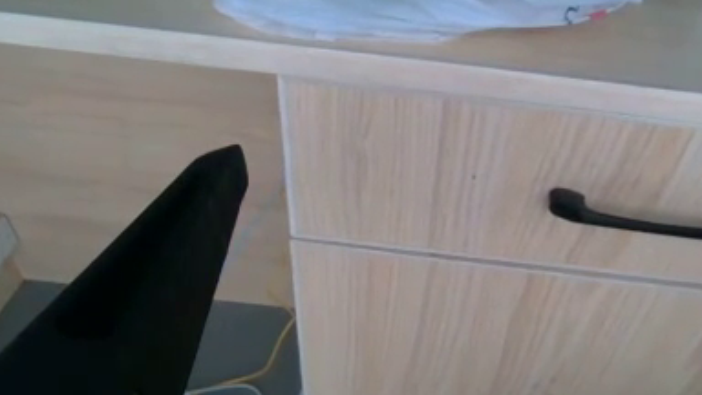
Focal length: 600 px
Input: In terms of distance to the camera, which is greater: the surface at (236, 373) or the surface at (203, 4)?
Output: surface at (236, 373)
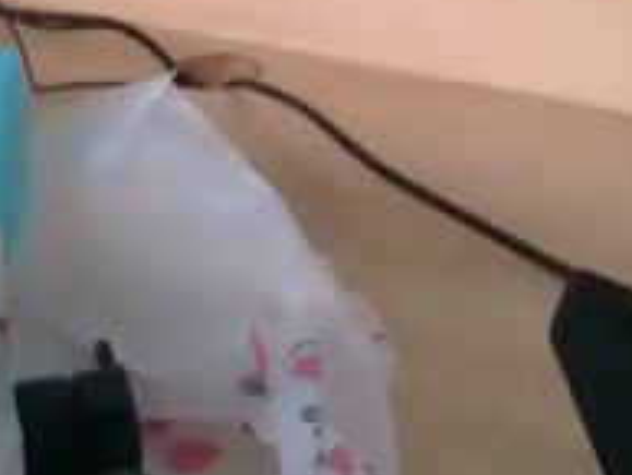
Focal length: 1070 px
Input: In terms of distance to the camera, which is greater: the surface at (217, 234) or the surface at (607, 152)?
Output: surface at (607, 152)
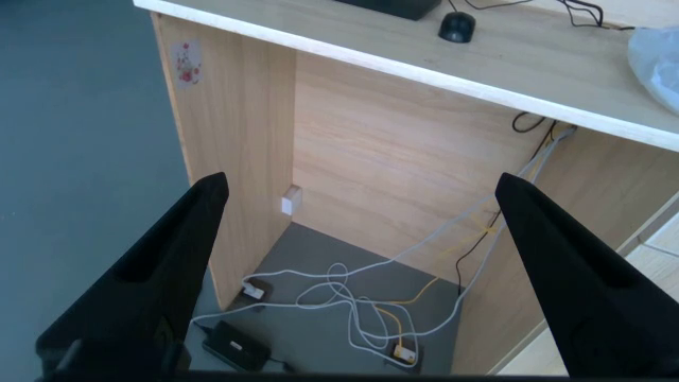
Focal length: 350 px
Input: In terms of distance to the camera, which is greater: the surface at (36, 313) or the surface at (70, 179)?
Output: surface at (70, 179)
